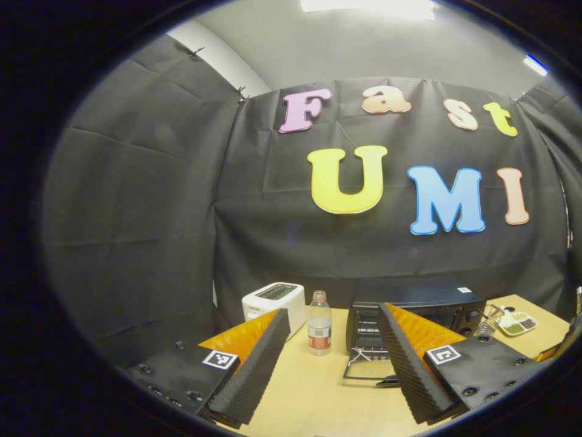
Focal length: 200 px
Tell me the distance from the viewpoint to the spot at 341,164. That's 81.2 cm.
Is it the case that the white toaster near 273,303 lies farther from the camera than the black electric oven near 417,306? yes
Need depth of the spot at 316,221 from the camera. I'd say 81.2 cm.
